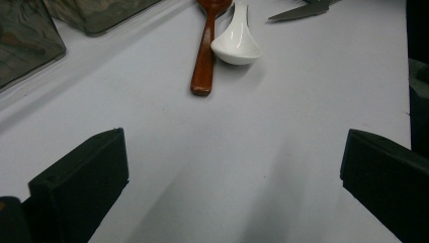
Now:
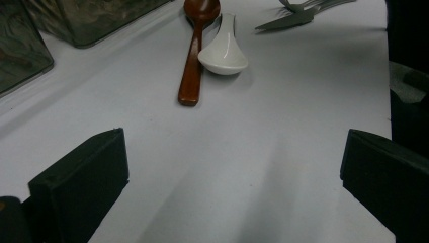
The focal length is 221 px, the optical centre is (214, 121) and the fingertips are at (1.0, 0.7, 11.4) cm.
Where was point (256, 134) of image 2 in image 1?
[269, 126]
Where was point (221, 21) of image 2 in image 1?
[234, 10]
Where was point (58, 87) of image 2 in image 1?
[70, 75]
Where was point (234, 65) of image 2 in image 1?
[248, 55]
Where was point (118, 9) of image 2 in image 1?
out of view
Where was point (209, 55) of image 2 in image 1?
[222, 44]
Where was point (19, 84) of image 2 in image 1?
[33, 71]
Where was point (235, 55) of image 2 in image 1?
[248, 44]
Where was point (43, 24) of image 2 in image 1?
[55, 12]
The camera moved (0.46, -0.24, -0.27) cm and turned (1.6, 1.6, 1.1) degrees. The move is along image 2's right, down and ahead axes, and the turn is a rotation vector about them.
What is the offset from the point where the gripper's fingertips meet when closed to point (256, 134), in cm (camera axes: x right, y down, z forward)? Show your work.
Match in image 1: (269, 126)
Lens distortion: small
With the camera's turn undone = (269, 126) rotated by (-1.6, -1.6, -1.1) degrees = (263, 131)
Parallax in x = 263 − 256 = 7 px, too small to triangulate
Depth by eye ≈ 15.9 cm
Right of the camera = (x − centre x) × depth / focal length = (256 − 214) × 15.9 / 221 = 3.0 cm
Down from the camera = (y − centre y) × depth / focal length = (134 − 121) × 15.9 / 221 = 0.9 cm
From the fingertips = (right, down, depth) − fingertips = (3.0, 0.9, 15.9) − (1.0, 0.7, 11.4) = (2.0, 0.2, 4.5) cm
Between the fingers? no
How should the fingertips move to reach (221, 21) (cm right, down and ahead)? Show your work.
Match in image 1: (234, 10)
Lens distortion: small
With the camera's turn undone = (234, 10) rotated by (-1.6, -1.6, -1.1) degrees = (226, 18)
Parallax in x = 226 − 221 = 5 px, too small to triangulate
Depth by eye ≈ 23.3 cm
Right of the camera = (x − centre x) × depth / focal length = (221 − 214) × 23.3 / 221 = 0.7 cm
Down from the camera = (y − centre y) × depth / focal length = (21 − 121) × 23.3 / 221 = -10.5 cm
From the fingertips = (right, down, depth) − fingertips = (0.7, -10.5, 23.3) − (1.0, 0.7, 11.4) = (-0.3, -11.2, 11.9) cm
Between the fingers? no
